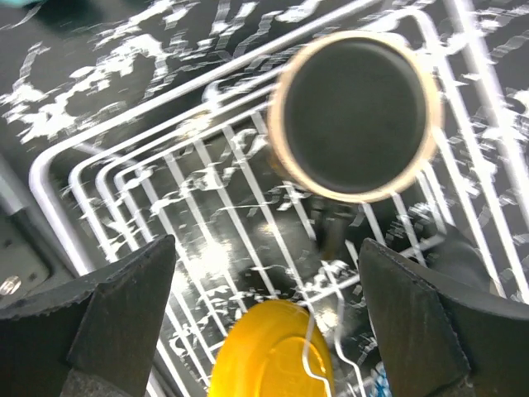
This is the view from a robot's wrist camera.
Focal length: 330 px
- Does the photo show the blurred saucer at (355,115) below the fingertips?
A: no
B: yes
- A
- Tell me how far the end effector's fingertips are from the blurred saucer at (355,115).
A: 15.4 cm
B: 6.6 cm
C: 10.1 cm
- C
